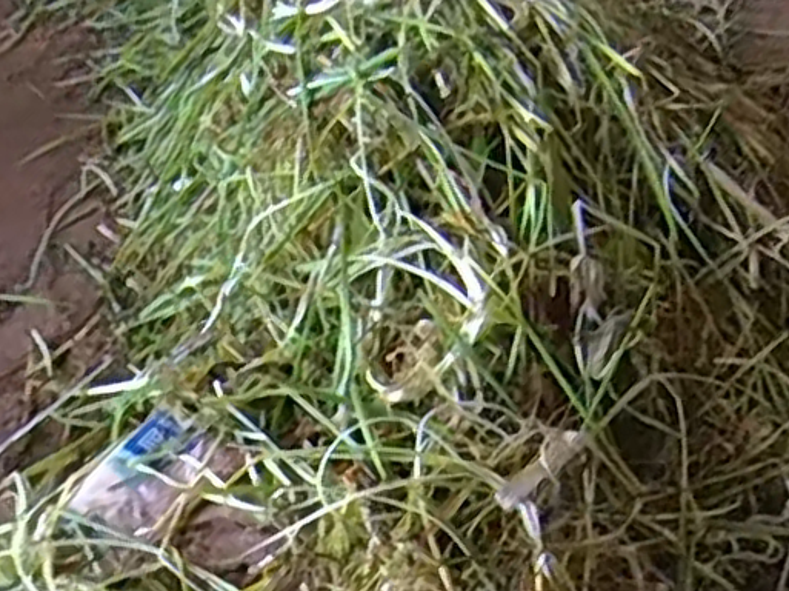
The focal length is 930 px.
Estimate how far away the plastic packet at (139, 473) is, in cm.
78.3
